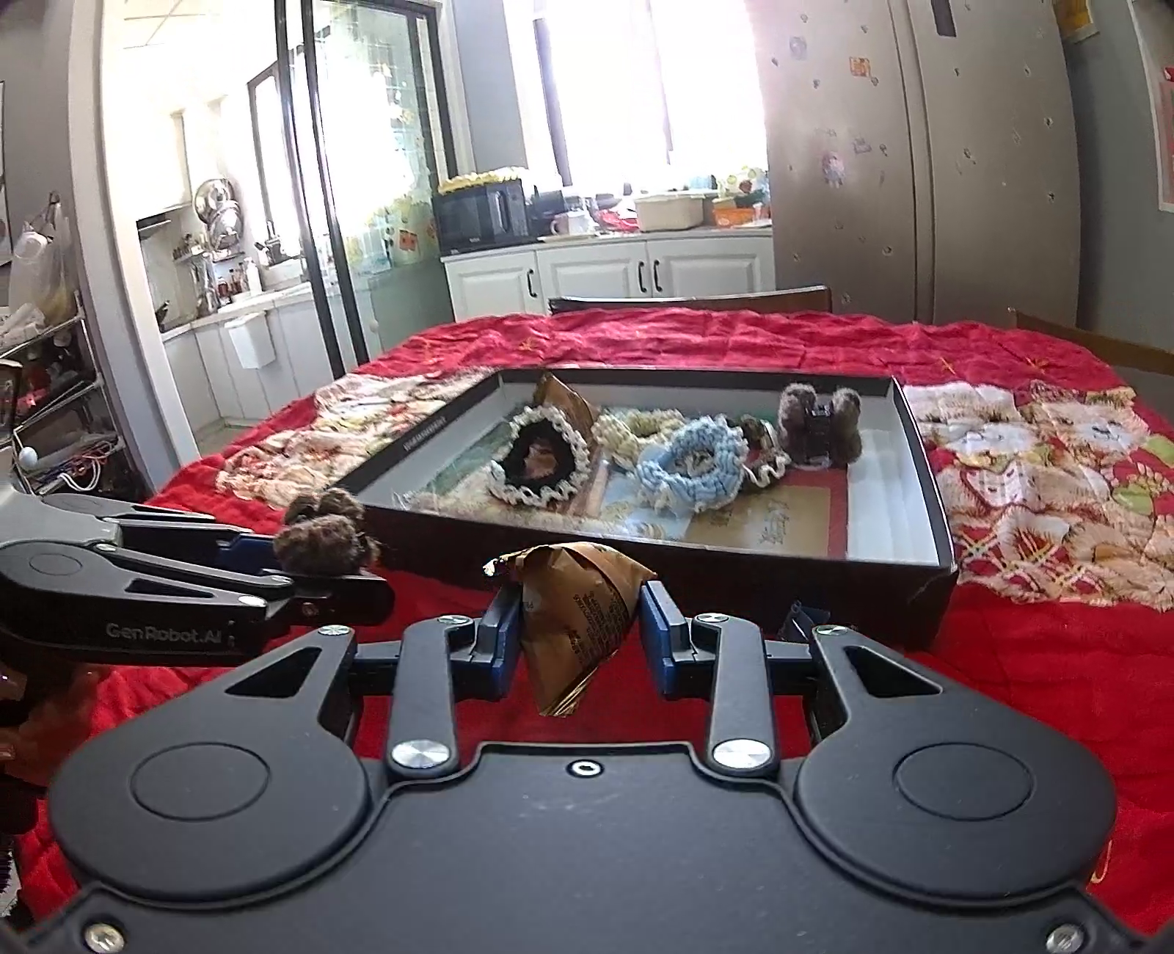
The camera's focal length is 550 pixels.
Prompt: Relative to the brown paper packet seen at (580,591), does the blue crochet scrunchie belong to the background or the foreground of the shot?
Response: The background.

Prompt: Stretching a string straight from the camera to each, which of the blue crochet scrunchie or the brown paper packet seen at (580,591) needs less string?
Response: The brown paper packet.

